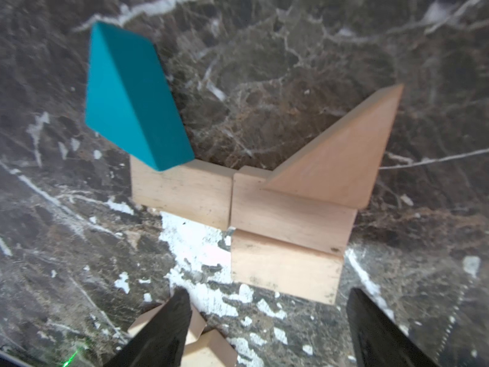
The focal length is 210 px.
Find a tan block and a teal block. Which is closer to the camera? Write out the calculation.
Tan block: at (277, 265), depth ≈ 11.2 cm
Teal block: at (132, 112), depth ≈ 8.6 cm
Compare the depths: 8.6 < 11.2
Closer to the camera: teal block
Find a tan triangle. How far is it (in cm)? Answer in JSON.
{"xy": [330, 172], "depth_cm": 7.5}
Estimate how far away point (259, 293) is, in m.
0.141
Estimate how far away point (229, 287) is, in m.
0.146
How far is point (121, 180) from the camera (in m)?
0.139
